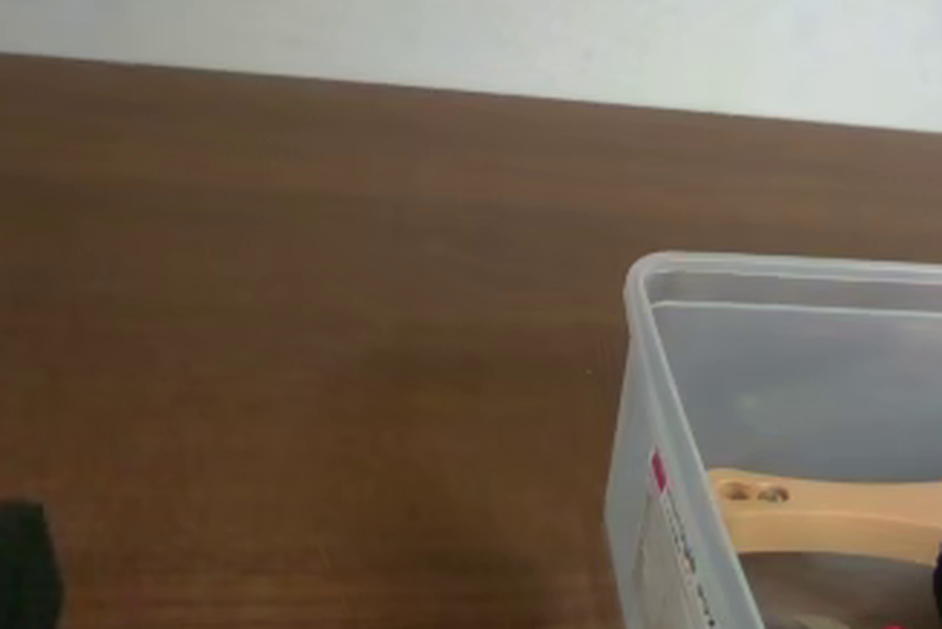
Q: Please say if the container at [819, 369] is on the left or right of the tool. Use a full sentence.
A: Compared with the jaws, the container at [819, 369] is off to the right.
Q: The container at [819, 369]: still ahead of the fingertips after they advance 8 cm in the direction they face? (yes/no)
A: yes
